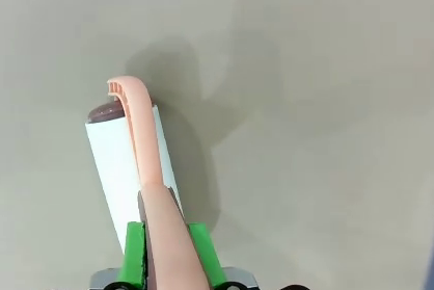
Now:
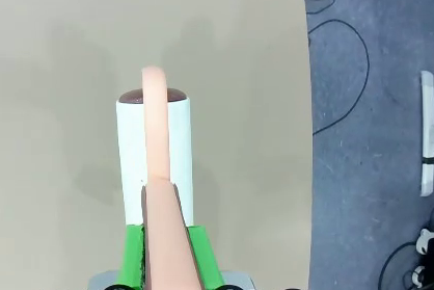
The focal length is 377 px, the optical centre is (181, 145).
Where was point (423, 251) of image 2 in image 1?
out of view
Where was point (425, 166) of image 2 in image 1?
out of view
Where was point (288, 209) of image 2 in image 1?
[406, 223]
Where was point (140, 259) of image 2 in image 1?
on the gripper
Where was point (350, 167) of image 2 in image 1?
out of view
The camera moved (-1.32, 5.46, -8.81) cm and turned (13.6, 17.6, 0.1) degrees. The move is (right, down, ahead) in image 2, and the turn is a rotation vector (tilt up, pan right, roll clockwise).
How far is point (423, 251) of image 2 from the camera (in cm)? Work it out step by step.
In image 1: out of view, so can't triangulate
Depth by eye ≈ 115.7 cm
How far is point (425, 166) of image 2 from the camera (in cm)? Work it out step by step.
In image 1: out of view, so can't triangulate
Depth by eye ≈ 115.7 cm
